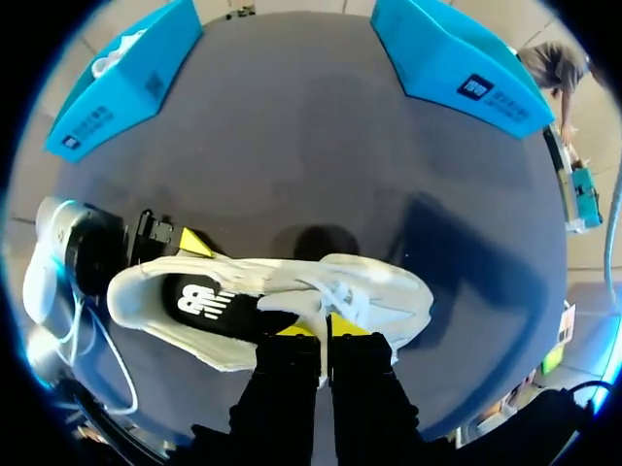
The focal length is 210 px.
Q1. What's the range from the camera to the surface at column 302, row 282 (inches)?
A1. I'd estimate 5.0 in.

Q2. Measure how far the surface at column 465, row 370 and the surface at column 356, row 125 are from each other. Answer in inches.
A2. About 16.2 in apart.

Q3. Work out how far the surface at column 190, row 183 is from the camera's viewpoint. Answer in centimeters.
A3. Somewhere near 20.6 cm.

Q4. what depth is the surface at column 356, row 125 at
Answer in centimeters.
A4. Close to 23.3 cm.

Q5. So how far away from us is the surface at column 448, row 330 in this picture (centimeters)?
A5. That's 22.8 cm.

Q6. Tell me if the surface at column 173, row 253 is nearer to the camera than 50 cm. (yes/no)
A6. Yes.

